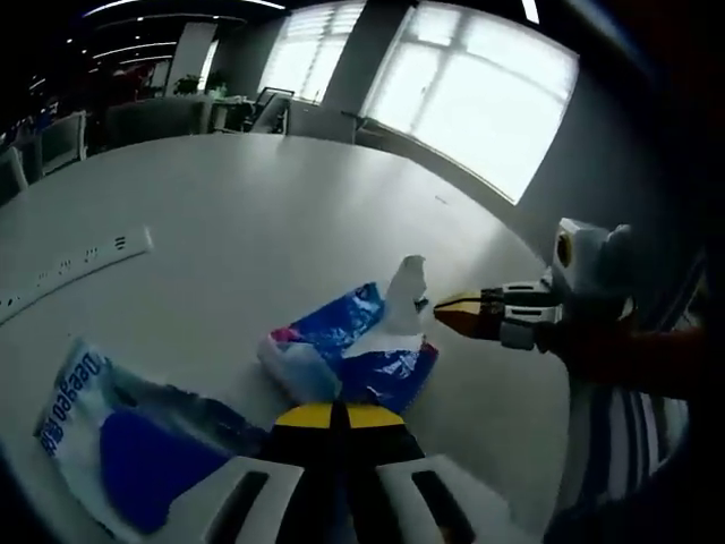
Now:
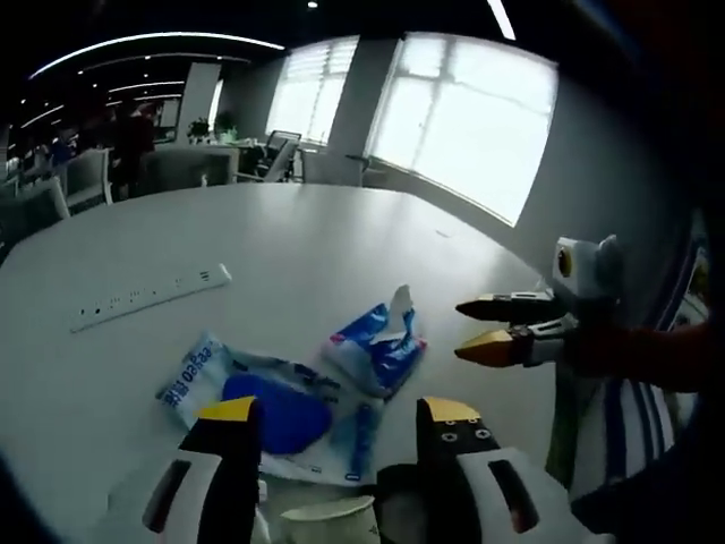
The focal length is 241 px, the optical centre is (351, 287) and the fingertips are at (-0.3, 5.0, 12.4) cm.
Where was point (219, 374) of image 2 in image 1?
[97, 411]
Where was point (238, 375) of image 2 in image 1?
[122, 414]
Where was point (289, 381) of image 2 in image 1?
[197, 429]
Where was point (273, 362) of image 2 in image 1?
[172, 393]
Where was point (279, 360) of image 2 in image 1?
[180, 392]
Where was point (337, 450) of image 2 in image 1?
out of view
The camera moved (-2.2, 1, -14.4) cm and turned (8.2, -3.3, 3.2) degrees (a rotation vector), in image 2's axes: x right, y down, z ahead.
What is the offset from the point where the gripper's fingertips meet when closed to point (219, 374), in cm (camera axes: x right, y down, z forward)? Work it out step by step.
Match in image 1: (97, 411)
Lens distortion: too large to triangulate
Depth by eye ≈ 21.3 cm
Right of the camera ≈ -13.9 cm
Down from the camera ≈ 9.2 cm
Offset = (right, down, depth) - fingertips = (-13.9, 9.2, 21.3) - (-0.3, 5.0, 12.4) = (-13.6, 4.2, 8.9) cm
Between the fingers? no
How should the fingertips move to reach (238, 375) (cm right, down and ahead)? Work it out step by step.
Match in image 1: (122, 414)
Lens distortion: too large to triangulate
Depth by eye ≈ 22.3 cm
Right of the camera ≈ -12.0 cm
Down from the camera ≈ 9.4 cm
Offset = (right, down, depth) - fingertips = (-12.0, 9.4, 22.3) - (-0.3, 5.0, 12.4) = (-11.7, 4.4, 9.9) cm
Between the fingers? no
